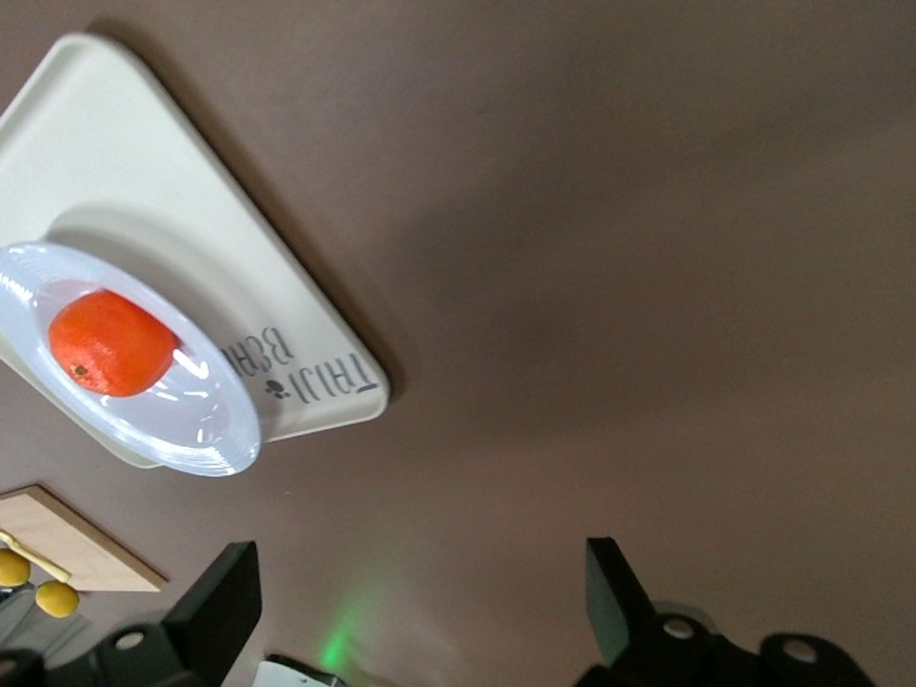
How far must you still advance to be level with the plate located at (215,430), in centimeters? 28.0 cm.
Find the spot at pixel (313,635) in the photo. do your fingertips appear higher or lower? Higher.
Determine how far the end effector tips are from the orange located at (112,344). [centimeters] 29.8 cm.
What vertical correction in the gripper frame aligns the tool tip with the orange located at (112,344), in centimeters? 3.8 cm up.
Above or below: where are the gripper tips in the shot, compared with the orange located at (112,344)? Below.
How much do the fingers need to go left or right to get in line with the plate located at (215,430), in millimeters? 185 mm to the left.
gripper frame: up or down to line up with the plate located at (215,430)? Down.
